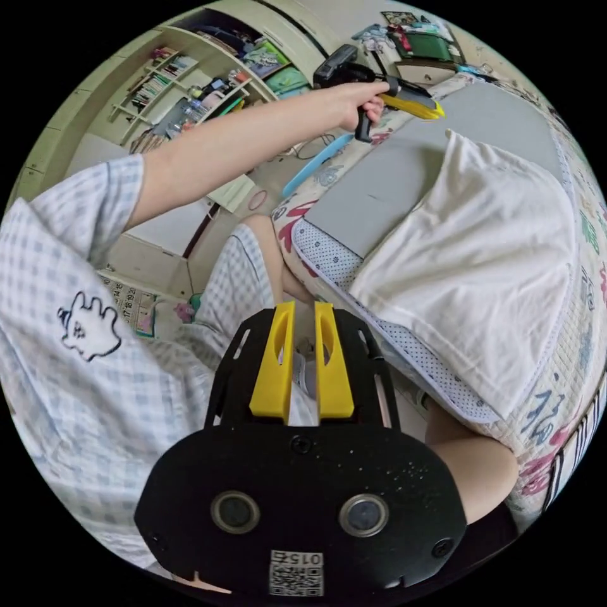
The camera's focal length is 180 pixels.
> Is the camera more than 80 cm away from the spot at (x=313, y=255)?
Nope
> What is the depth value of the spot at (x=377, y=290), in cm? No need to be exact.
Depth: 27 cm.
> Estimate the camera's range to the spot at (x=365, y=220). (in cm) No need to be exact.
Looks like 30 cm.
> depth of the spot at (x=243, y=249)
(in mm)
397 mm from the camera.
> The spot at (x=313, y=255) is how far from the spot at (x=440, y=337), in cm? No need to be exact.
Close to 28 cm.
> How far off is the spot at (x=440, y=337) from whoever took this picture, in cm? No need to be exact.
It's about 21 cm away.
